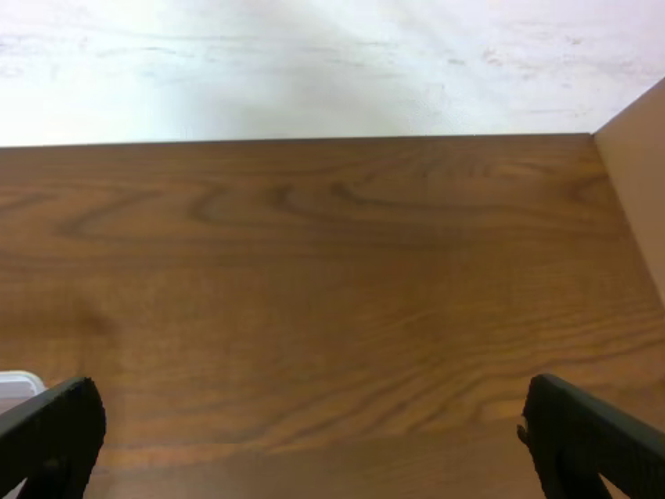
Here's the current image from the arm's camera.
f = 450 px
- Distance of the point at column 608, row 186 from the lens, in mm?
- Around 627mm
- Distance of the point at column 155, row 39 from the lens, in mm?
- Around 384mm
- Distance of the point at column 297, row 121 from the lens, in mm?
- Around 526mm
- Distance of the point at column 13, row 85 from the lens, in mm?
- Around 404mm
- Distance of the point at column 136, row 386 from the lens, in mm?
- Around 421mm
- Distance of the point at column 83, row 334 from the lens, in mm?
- Around 428mm
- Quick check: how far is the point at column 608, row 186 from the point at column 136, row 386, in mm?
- Around 636mm
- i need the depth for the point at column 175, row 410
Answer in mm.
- Around 421mm
